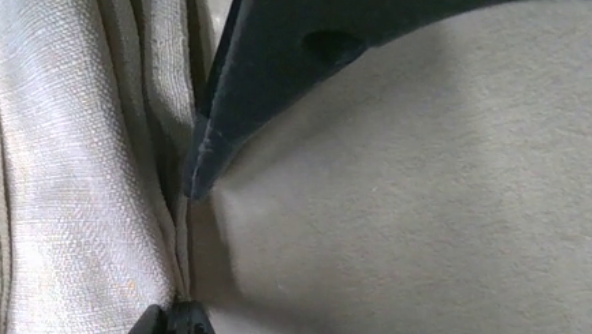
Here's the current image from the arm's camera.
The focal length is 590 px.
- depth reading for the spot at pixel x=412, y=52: 126 millimeters
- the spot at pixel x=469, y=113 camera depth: 124 millimeters
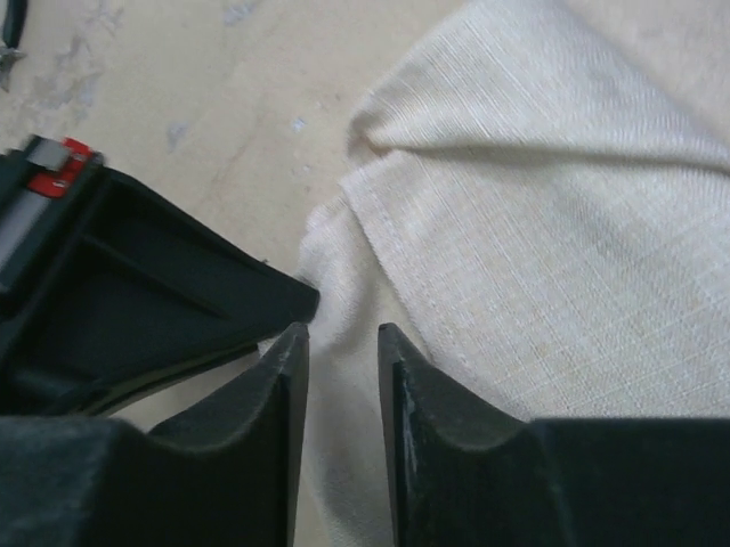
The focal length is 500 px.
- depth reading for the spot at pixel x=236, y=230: 224 millimeters
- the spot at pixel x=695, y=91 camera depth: 141 millimeters
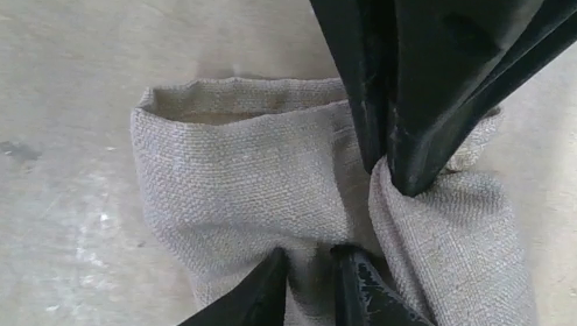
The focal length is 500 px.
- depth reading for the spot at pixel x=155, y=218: 135 millimeters
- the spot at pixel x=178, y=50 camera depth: 145 millimeters
